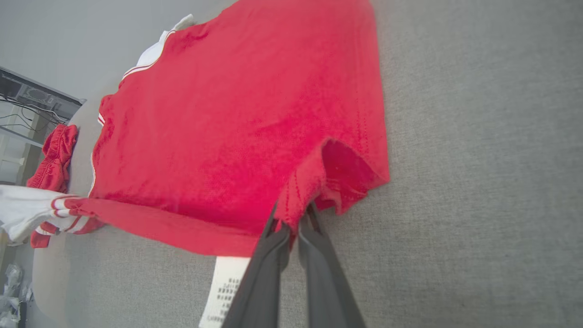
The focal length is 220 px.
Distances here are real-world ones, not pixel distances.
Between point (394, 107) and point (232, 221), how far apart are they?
0.14m

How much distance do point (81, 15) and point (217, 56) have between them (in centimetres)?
62.5

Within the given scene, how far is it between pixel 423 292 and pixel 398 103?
111 mm

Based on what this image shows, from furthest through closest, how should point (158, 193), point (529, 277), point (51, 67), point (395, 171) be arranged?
point (51, 67) → point (158, 193) → point (395, 171) → point (529, 277)

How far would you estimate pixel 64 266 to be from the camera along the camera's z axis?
0.34 meters

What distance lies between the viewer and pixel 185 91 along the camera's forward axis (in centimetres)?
24.8

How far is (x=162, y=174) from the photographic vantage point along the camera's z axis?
224 millimetres

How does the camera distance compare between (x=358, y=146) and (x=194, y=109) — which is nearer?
(x=358, y=146)

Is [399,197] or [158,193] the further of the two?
[158,193]

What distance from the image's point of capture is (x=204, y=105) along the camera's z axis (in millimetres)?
225

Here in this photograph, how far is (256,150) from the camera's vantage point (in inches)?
7.06

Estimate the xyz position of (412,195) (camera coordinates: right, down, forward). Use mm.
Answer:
(69, 8, 127)

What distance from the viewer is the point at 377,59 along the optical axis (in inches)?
6.17

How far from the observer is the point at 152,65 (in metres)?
0.30

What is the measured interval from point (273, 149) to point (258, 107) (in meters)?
0.04

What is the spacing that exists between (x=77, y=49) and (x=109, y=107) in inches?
22.26

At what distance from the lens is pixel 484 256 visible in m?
0.10

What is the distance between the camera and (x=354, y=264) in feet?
0.43

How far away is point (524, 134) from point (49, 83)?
1.23 m

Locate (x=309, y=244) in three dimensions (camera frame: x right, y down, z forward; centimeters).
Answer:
(0.6, 2.1, 7.4)

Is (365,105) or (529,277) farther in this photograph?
(365,105)

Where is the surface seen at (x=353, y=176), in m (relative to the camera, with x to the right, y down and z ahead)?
(0.037, -0.003, 0.135)

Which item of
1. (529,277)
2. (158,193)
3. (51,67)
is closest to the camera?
(529,277)
